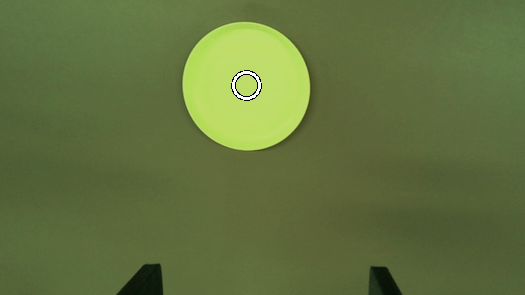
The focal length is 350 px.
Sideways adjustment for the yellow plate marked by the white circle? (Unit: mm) left 55
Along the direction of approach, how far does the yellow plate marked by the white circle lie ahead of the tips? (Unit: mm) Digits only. 376
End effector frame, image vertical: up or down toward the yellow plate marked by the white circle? up
